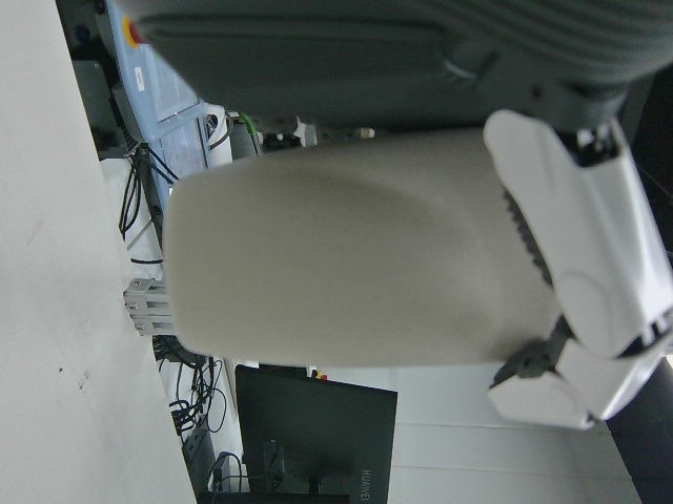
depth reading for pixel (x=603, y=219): 3.0 in.
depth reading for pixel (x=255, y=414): 39.3 in.
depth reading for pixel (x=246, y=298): 4.5 in.
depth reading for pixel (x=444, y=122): 4.2 in.
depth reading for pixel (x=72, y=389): 18.5 in.
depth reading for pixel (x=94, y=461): 20.1 in.
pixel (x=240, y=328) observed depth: 4.7 in.
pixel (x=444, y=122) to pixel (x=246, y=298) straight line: 2.4 in.
